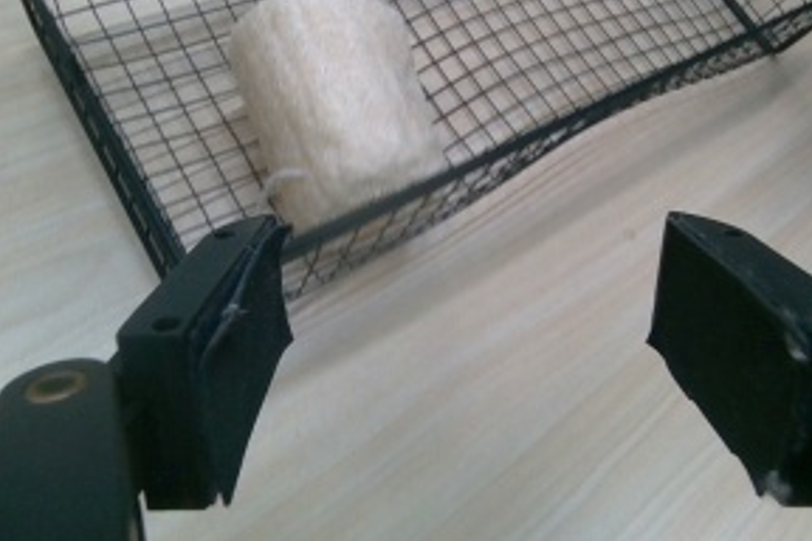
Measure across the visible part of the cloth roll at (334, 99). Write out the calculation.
True span ≈ 5.9 cm
Edges: (254, 128), (416, 71)
Span in the image = sqrt((416 - 254)^2 + (128 - 71)^2) = 172 px
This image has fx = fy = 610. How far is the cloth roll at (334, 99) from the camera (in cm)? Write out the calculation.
Depth = focal length * true span / span in the image = 610 * 5.9 / 172 = 20.9 cm
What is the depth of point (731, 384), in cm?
8.1
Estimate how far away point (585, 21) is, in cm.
33.5
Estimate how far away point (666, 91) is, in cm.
33.3
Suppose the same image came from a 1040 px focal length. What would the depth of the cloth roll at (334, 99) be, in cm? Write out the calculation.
Depth = focal length * true span / span in the image = 1040 * 5.9 / 172 = 35.7 cm
